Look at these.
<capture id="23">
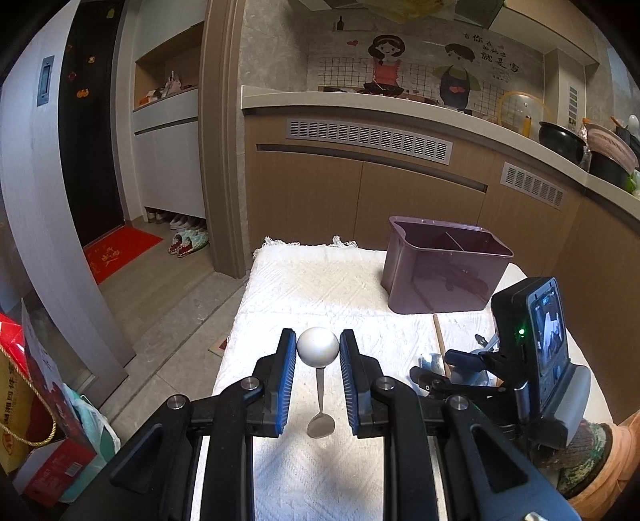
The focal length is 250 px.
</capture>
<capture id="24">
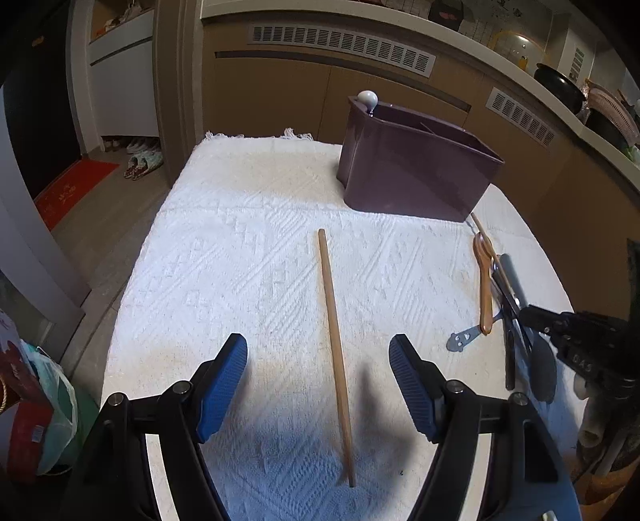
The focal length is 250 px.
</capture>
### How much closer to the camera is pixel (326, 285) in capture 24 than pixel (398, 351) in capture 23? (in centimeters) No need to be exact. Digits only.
8

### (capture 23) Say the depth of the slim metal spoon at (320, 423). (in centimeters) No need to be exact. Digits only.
20

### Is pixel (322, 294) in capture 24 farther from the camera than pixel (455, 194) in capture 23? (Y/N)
N

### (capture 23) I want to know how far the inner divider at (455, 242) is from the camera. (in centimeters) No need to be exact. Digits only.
31

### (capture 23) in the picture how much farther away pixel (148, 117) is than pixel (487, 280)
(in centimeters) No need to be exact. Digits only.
88

